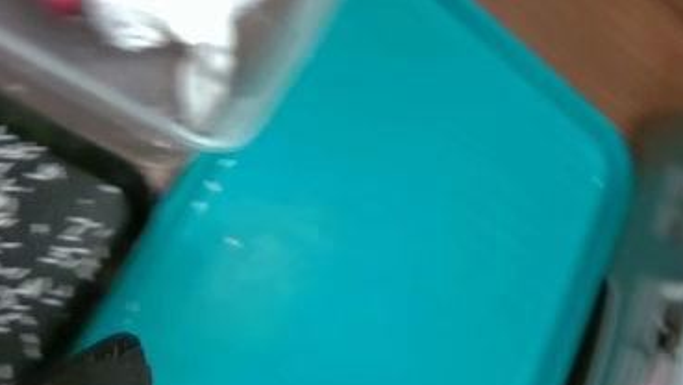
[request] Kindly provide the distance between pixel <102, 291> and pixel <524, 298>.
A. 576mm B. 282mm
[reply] B. 282mm
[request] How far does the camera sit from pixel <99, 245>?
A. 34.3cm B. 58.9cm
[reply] A. 34.3cm
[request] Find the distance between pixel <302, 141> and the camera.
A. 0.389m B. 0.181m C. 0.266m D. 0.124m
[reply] A. 0.389m
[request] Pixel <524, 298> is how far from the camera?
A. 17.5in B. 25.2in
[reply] A. 17.5in
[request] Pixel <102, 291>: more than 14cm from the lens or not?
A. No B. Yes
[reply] B. Yes
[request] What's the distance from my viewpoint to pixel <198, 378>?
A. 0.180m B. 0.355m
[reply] B. 0.355m
